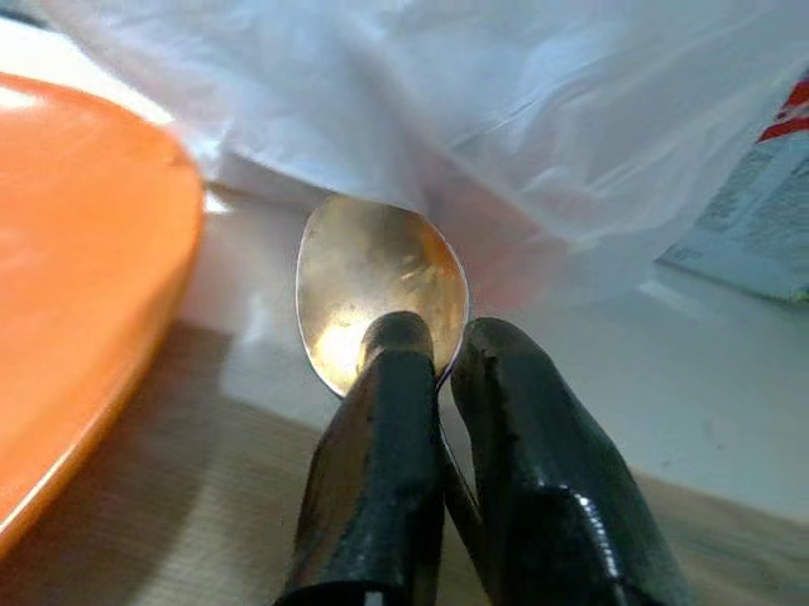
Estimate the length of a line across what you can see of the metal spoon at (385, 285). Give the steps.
Real size ~ 4.1 cm
Edge pixels: (296, 306), (462, 268)
Size in pixels = sqrt((462 - 296)**2 + (306 - 268)**2) = 170 px
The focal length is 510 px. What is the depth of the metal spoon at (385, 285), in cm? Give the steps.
Distance = focal length * real size / size in pixels = 510 * 4.1 / 170 = 12.3 cm
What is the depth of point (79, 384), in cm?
9.2
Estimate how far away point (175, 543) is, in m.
0.083
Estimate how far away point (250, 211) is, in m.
0.148
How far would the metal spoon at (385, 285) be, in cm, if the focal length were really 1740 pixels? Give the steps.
Distance = focal length * real size / size in pixels = 1740 * 4.1 / 170 = 42.0 cm
